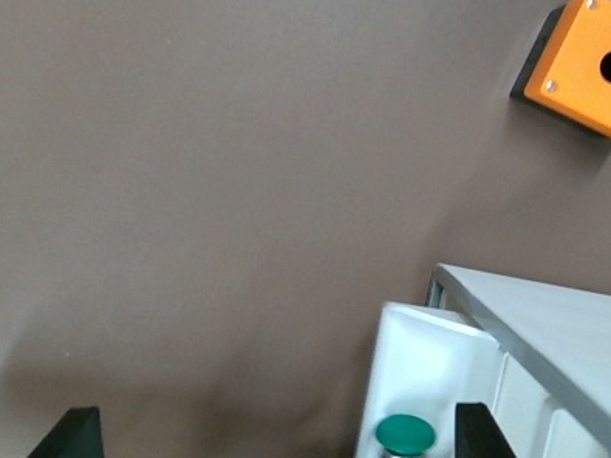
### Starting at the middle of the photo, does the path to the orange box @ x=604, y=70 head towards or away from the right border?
towards

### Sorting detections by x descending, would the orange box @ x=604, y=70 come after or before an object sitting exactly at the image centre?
before

